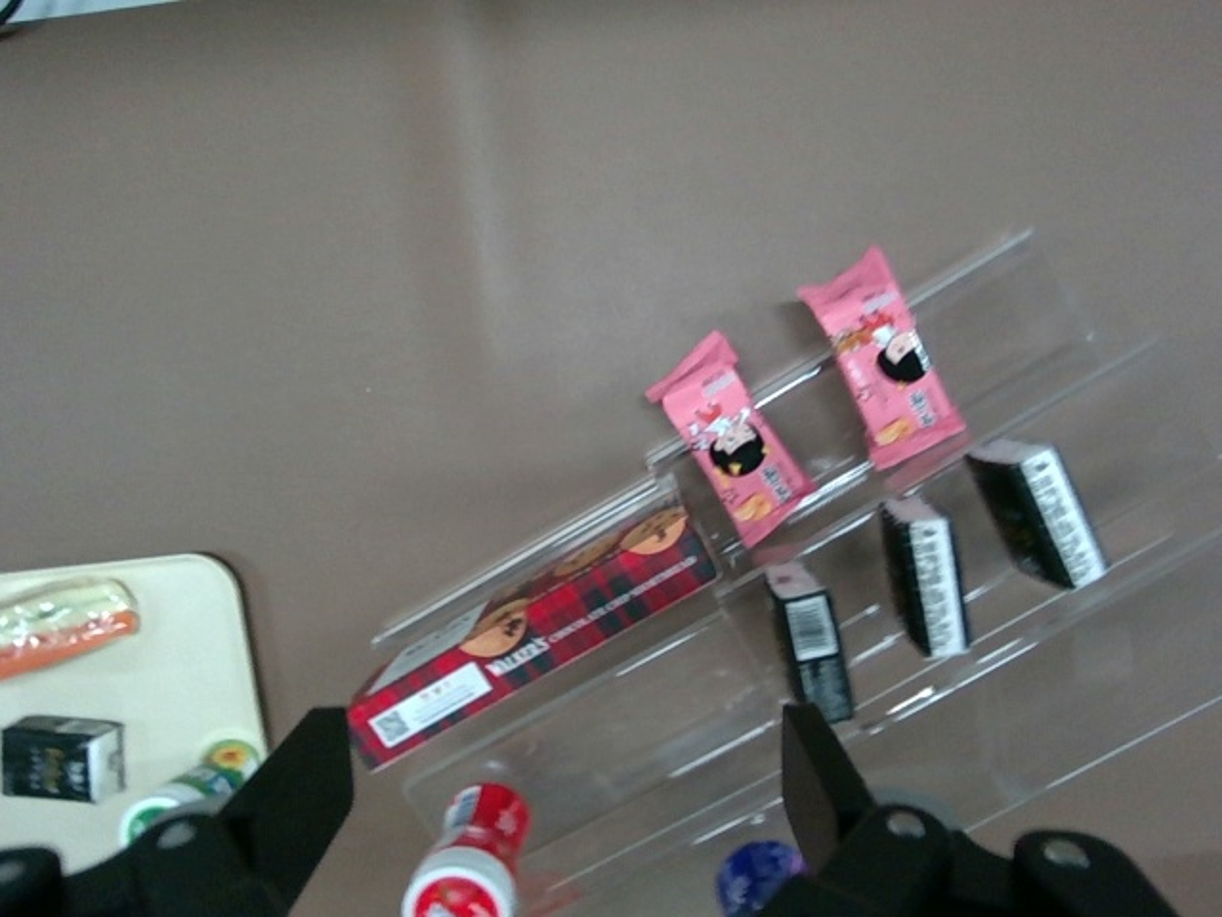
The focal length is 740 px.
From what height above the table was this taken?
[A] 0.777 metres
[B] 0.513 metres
B
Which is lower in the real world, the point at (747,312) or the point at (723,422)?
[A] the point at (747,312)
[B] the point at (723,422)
A
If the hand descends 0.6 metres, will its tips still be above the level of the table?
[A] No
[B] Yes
A
